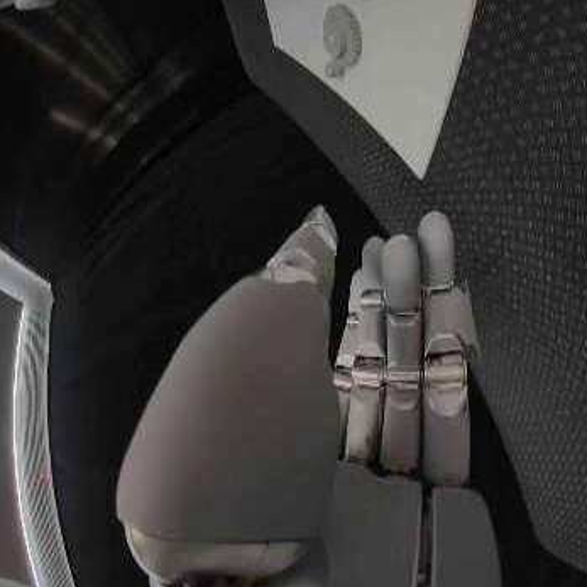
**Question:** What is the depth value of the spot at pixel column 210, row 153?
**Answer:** 113.7 cm

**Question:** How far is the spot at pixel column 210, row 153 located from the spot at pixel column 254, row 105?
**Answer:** 35.5 cm

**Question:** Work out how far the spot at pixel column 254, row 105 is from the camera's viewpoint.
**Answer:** 119.9 cm

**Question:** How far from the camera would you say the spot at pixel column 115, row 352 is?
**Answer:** 87.9 cm

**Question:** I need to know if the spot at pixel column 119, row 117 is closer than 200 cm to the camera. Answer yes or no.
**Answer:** Yes

